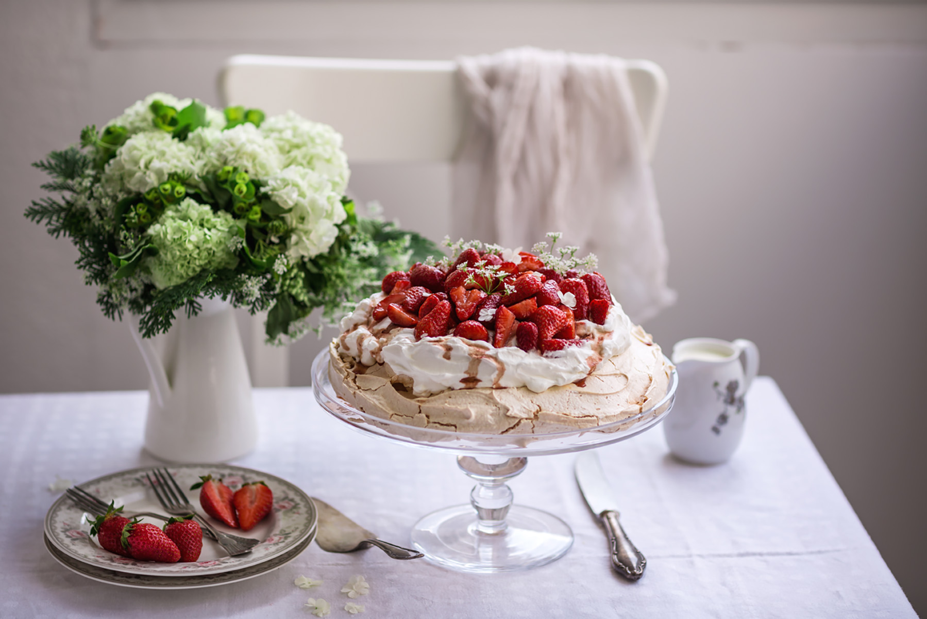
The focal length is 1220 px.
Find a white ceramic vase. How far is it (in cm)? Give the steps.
Location: (198, 390)
Edge pixels: (198, 460), (202, 299)
Size in the image = √((202 - 198)² + (460 - 299)²) = 161 px
Real size ≈ 14.9 cm
Depth = focal length × real size / size in the image = 1220 × 14.9 / 161 = 112.9 cm
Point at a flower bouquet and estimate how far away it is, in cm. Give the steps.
Location: (218, 215)
Edge pixels: (43, 184), (438, 251)
Size in the image = √((438 - 43)² + (251 - 184)²) = 401 px
Real size ≈ 34.7 cm
Depth = focal length × real size / size in the image = 1220 × 34.7 / 401 = 105.6 cm
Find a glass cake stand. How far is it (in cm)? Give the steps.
Location: (490, 471)
Edge pixels: (318, 402), (652, 427)
Size in the image = √((652 - 318)² + (427 - 402)²) = 335 px
Real size ≈ 27.5 cm
Depth = focal length × real size / size in the image = 1220 × 27.5 / 335 = 100.1 cm
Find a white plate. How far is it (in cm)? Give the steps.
Location: (142, 499)
Edge pixels: (45, 527), (315, 518)
Size in the image = √((315 - 45)² + (527 - 518)²) = 270 px
Real size ≈ 21.9 cm
Depth = focal length × real size / size in the image = 1220 × 21.9 / 270 = 99.0 cm
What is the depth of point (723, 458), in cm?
116.1
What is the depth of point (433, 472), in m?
1.149
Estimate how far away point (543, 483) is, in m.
1.135
